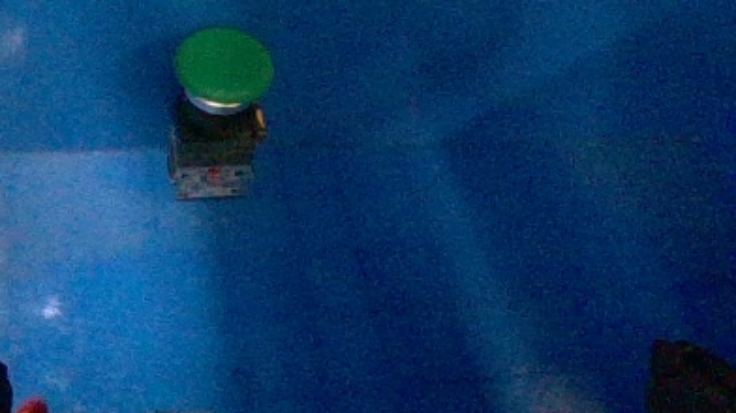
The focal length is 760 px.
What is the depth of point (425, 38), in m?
0.321
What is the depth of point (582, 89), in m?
0.363
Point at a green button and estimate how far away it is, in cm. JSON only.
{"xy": [222, 64], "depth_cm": 28.6}
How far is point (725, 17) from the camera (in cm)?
33.6
